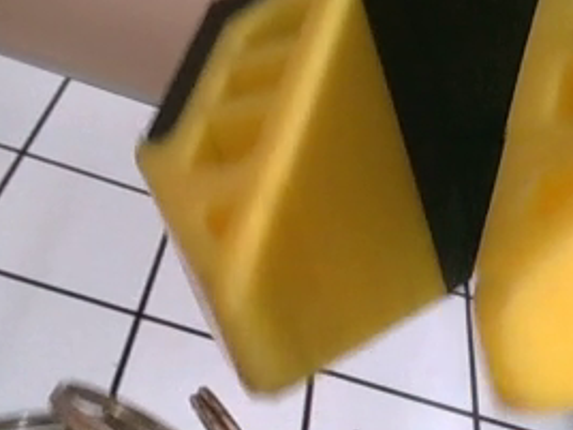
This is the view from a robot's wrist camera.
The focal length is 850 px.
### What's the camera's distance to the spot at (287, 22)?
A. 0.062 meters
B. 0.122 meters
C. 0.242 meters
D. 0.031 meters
B

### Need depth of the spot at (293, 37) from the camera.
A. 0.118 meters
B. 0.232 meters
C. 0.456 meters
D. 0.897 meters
A

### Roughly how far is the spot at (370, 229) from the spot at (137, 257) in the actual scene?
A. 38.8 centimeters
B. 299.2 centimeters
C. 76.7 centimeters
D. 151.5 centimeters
A

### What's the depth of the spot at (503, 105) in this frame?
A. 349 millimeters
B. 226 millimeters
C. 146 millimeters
C

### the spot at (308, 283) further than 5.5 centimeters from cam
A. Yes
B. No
A

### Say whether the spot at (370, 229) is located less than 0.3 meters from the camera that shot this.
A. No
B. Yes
B

